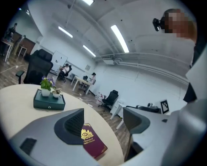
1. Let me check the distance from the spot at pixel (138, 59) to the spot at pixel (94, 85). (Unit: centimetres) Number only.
384.5
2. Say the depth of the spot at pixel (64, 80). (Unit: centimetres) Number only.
293.2
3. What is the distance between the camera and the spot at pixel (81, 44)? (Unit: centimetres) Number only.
329.6
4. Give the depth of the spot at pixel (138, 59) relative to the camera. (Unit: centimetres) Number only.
243.1
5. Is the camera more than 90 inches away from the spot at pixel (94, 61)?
yes
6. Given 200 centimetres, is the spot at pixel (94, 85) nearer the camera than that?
no
